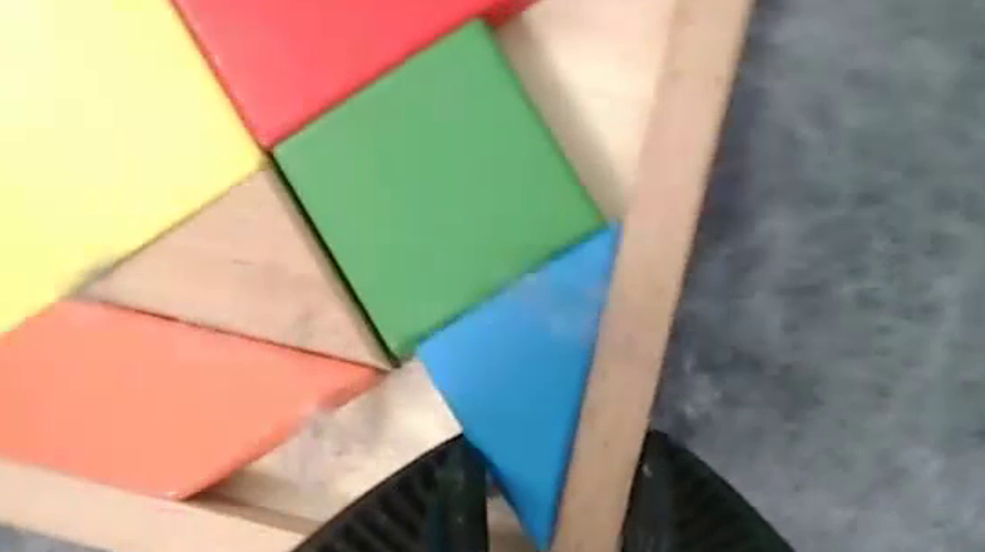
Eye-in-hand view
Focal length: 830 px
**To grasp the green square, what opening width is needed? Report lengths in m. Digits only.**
0.041

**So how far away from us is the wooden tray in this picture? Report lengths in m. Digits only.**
0.128

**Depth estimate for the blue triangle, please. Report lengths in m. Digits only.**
0.136

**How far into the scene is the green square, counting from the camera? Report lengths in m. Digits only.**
0.135

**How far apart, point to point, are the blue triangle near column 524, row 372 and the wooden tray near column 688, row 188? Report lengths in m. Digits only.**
0.039

